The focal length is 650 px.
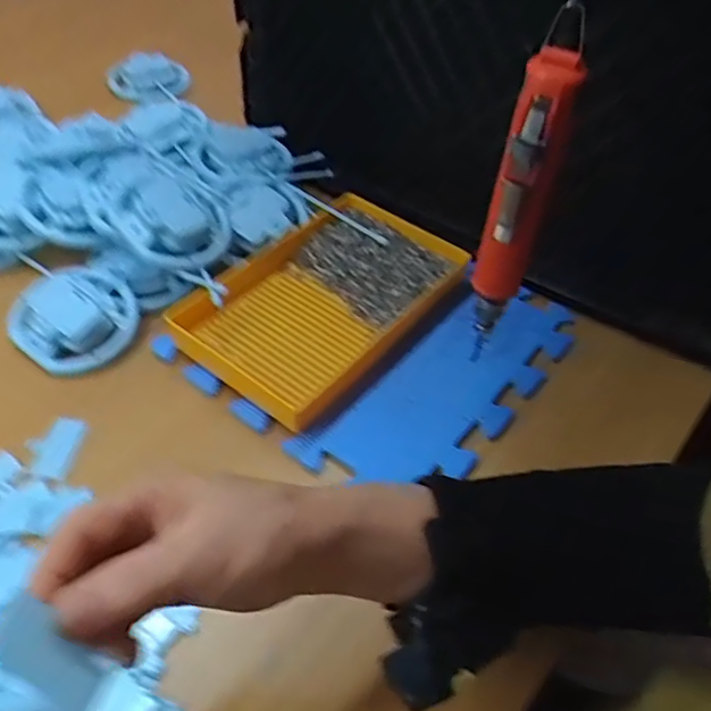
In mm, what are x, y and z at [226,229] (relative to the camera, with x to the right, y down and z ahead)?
(-122, -119, 618)

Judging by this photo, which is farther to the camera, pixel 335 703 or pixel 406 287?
pixel 406 287

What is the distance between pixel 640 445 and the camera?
526 mm

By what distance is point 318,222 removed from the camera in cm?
65.5

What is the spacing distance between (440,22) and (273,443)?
0.37 meters

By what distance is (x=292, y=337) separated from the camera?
1.882ft

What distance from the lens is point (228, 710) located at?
381mm

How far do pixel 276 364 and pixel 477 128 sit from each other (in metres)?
0.26

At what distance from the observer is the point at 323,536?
28.8 cm

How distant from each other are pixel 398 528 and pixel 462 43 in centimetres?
42.5

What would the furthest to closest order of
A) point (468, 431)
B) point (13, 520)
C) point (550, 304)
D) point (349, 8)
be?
point (550, 304) → point (349, 8) → point (468, 431) → point (13, 520)

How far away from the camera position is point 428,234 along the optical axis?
64.0 cm

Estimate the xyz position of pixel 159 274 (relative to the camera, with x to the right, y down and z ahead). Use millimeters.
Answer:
(-180, -75, 600)

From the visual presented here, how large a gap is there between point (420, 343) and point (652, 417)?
20.0 centimetres

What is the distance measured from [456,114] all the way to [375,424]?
267 mm

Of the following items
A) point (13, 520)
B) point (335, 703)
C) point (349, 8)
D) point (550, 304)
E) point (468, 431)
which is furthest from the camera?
point (550, 304)

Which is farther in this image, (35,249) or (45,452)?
(35,249)

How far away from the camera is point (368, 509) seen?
308mm

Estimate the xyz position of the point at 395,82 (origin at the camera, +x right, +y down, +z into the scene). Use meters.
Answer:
(0.037, -0.248, 0.594)

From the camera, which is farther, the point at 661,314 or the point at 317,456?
the point at 661,314

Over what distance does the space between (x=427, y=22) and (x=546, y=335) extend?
0.948ft

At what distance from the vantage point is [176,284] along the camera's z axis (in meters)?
0.60

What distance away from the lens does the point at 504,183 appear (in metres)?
0.39
